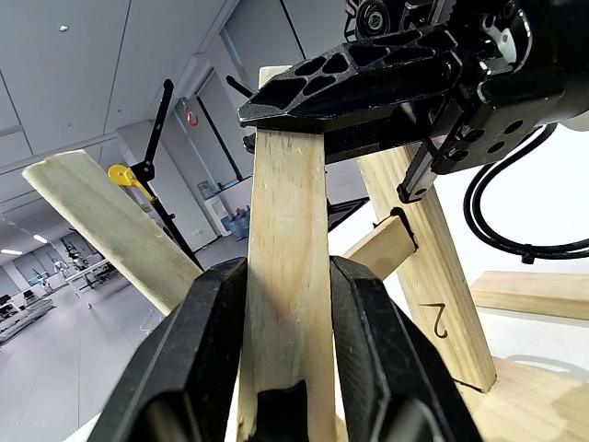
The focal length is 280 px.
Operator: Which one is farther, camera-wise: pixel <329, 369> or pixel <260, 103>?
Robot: pixel <260, 103>
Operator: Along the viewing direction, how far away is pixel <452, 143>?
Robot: 103 millimeters
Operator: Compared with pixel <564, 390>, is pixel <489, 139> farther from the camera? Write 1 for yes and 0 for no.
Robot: 0
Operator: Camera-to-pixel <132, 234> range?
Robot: 94 millimeters
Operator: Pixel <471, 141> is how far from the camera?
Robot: 100 millimeters
